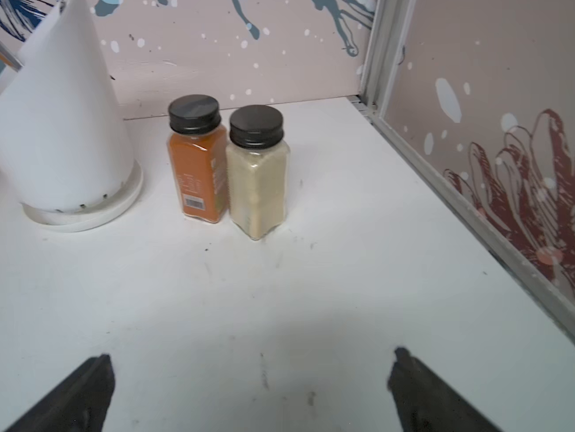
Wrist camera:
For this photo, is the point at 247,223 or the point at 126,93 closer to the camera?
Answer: point at 247,223
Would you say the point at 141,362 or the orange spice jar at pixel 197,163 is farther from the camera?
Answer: orange spice jar at pixel 197,163
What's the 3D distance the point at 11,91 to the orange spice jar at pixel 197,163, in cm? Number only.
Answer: 14.4
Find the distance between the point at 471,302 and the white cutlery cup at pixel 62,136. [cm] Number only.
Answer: 36.1
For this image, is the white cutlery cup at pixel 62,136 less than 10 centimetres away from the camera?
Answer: No.
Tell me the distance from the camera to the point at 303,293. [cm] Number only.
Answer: 25.5
